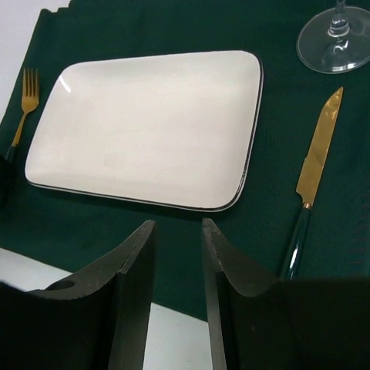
Need to know the nearer one: the spot at pixel (118, 83) or the spot at pixel (253, 184). Answer: the spot at pixel (253, 184)
What distance separates the spot at pixel (304, 157) from the gold knife seen at (319, 154) in millimetres? Answer: about 12 millimeters
Find the depth of the spot at pixel (179, 315). Report lengths in millimetres. Answer: about 264 millimeters
Which would the camera see as farther away: the gold knife seen at (319, 154) or the spot at pixel (190, 78)? Answer: the spot at pixel (190, 78)
how far away is the spot at pixel (235, 92) from the camera in this shot
Report lengths in millimetres. Answer: about 284 millimeters
Straight-line distance, the spot at pixel (235, 92) to the spot at pixel (269, 196) in millimetres? Answer: about 103 millimeters
depth from camera for the spot at pixel (304, 157)
Report lengths in millimetres. Answer: about 257 millimeters
Give the depth of the spot at pixel (269, 196) relative to the camera. Report lengths in millimetres. Answer: about 259 millimeters
